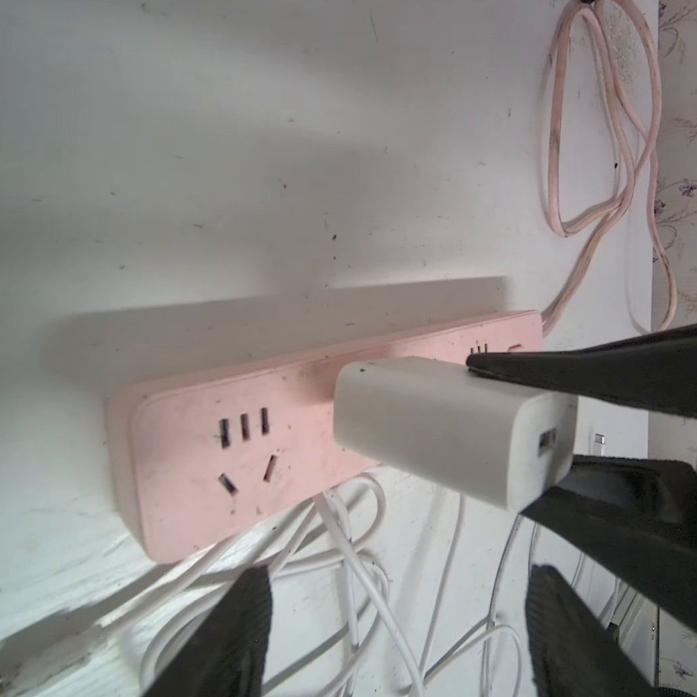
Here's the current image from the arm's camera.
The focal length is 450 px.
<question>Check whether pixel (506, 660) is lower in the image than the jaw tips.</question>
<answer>yes</answer>
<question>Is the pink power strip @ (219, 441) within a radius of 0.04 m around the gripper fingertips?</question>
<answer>no</answer>
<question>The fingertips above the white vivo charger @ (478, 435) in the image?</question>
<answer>no</answer>
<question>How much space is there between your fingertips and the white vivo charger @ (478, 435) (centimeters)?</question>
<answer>3.5</answer>
